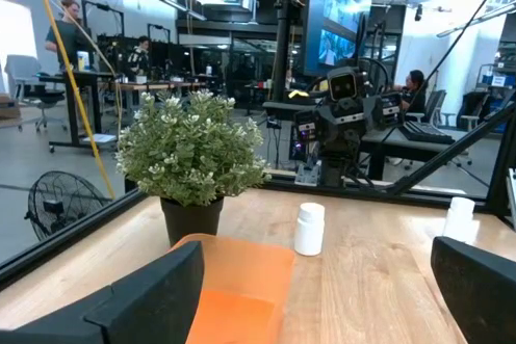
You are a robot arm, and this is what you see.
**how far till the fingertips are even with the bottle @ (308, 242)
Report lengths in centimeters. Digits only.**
34.4

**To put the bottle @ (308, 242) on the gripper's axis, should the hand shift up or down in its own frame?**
down

